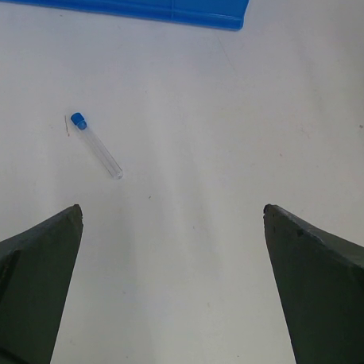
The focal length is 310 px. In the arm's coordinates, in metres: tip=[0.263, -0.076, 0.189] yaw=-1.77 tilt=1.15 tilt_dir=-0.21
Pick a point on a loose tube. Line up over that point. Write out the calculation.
Loose tube: pixel (96, 145)
Going straight down, the gripper lands at: (172, 240)
Error right in the image ≈ -0.083 m
Error up in the image ≈ 0.104 m
Image right, in the arm's axes = (cos(yaw), sin(yaw)) = (cos(-1.77), sin(-1.77)) = (-0.198, -0.980)
Image up, in the arm's axes = (-sin(yaw), cos(yaw)) = (0.980, -0.198)
Move = error right · image right + error up · image up = -0.083 · (-0.198, -0.980) + 0.104 · (0.980, -0.198) = (0.118, 0.061) m
Target = tip + move = (0.263, -0.076) + (0.118, 0.061) = (0.381, -0.015) m
Distance to move = √(0.118² + 0.061²) = 0.133 m
Lined up to begin with (within 0.02 m)? 0.133 ≥ 0.02, so no
